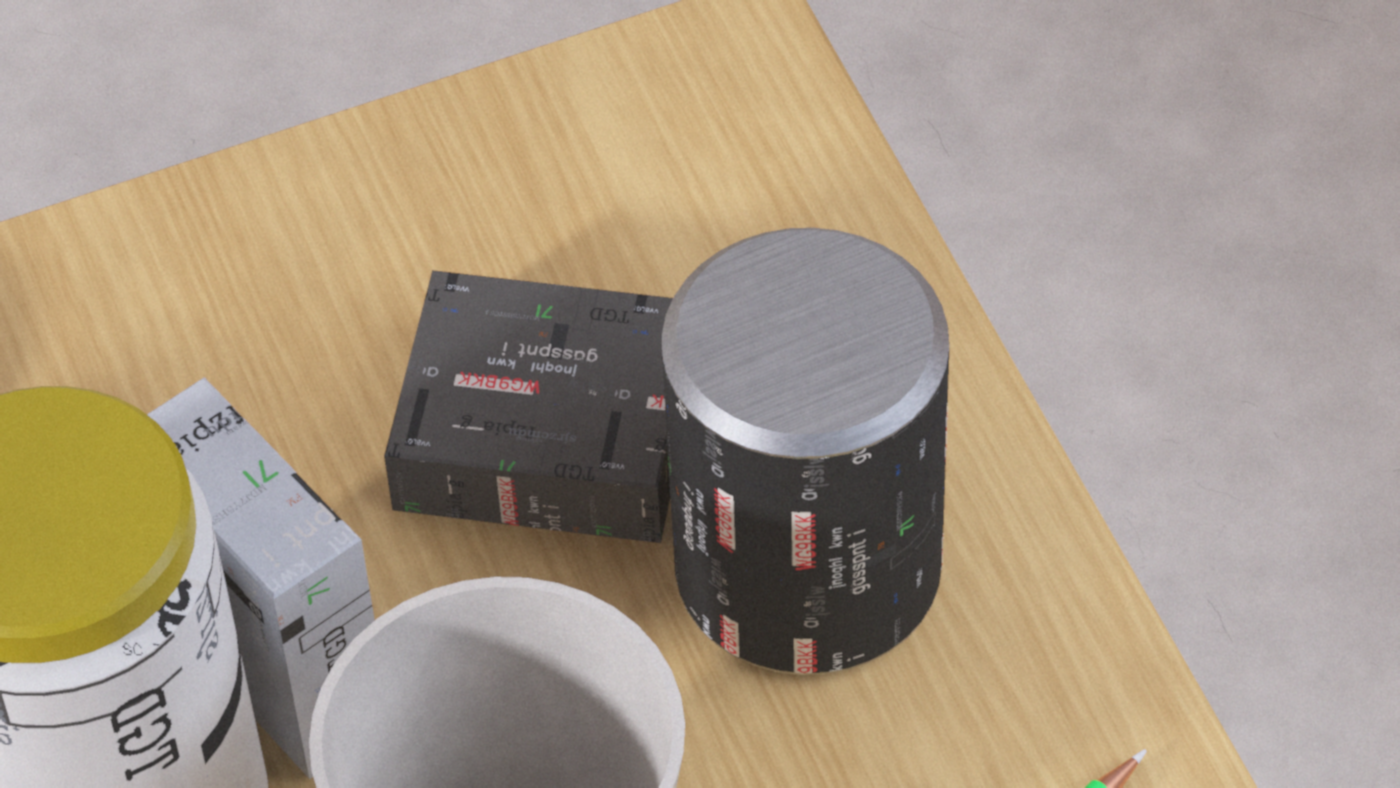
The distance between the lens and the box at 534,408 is 45.6 inches.
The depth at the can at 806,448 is 41.3 inches.
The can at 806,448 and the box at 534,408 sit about 5.2 inches from each other.
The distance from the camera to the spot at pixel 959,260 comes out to 89.1 inches.
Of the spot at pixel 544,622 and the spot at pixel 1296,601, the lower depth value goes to the spot at pixel 544,622.
